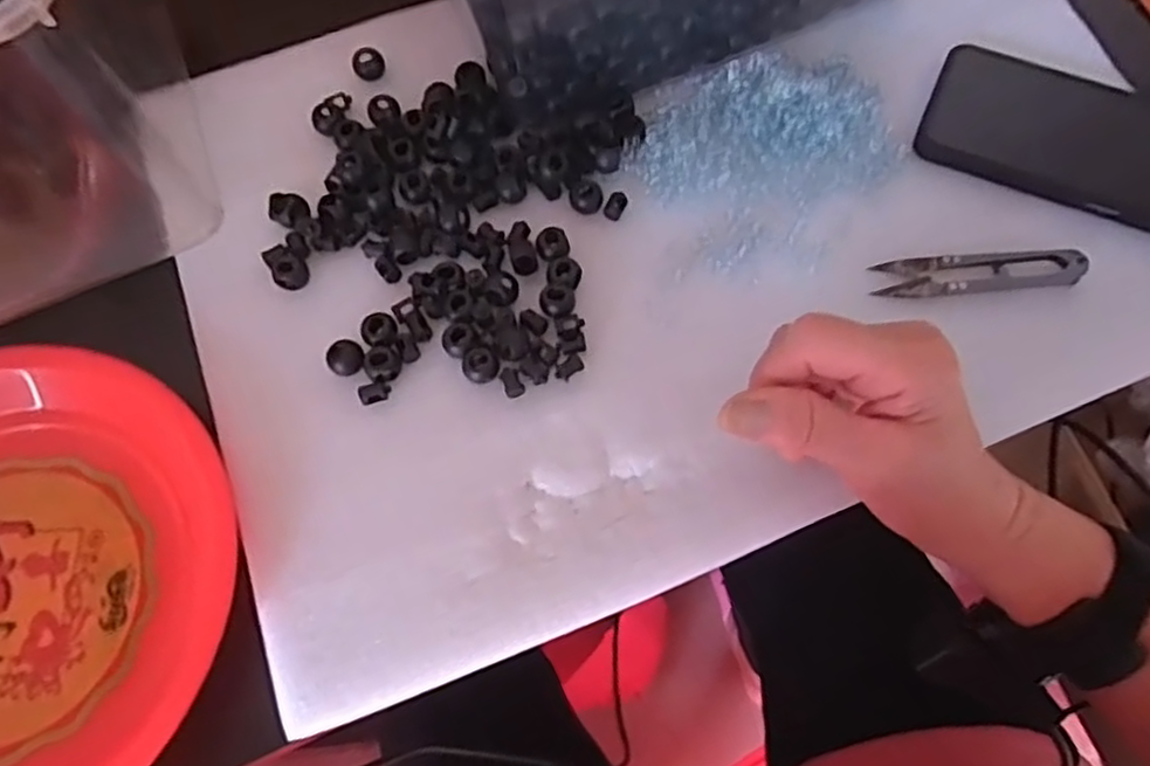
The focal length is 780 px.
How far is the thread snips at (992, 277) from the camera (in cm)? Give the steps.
Opposite edges: (874, 289), (1088, 270)
True span: about 10.7 cm
Span in the image = sqrt((1088 - 874)^2 + (289 - 270)^2) = 215 px
Depth = focal length * true span / span in the image = 780 * 10.7 / 215 = 38.8 cm
